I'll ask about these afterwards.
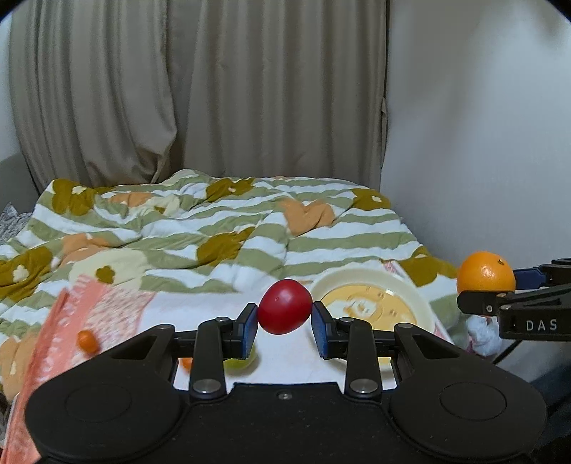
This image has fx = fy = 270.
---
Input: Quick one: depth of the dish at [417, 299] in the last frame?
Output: 0.390m
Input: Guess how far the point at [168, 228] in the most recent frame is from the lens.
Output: 0.877m
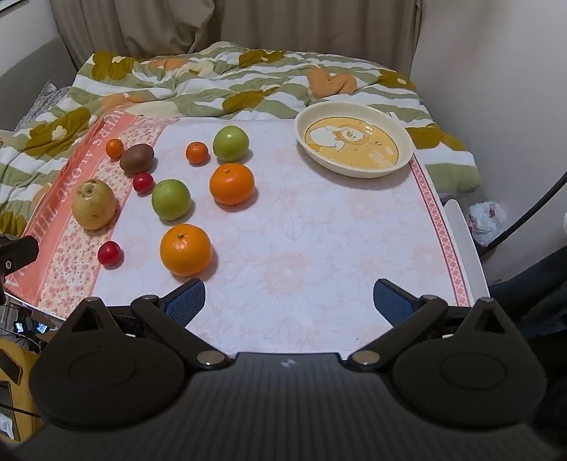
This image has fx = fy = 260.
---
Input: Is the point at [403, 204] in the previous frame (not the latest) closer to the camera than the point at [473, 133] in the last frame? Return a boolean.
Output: false
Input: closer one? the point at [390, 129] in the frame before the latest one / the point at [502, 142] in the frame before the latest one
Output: the point at [502, 142] in the frame before the latest one
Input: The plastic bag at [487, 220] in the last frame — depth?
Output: 0.680m
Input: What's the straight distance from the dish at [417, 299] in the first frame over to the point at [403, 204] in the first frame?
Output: 0.953m
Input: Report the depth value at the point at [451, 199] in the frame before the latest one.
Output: 0.880m
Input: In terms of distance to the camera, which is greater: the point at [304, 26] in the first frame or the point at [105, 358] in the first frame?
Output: the point at [304, 26] in the first frame
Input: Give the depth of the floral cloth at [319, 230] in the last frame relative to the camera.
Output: 0.329m
